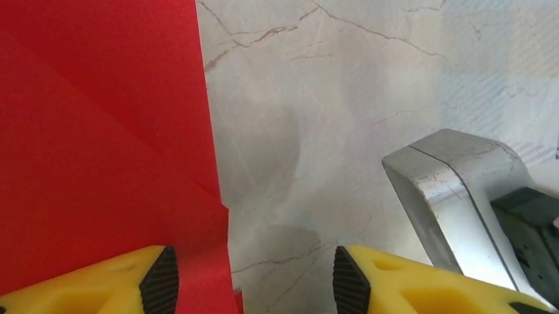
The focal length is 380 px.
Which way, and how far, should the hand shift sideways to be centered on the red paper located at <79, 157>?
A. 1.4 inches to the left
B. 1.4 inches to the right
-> A
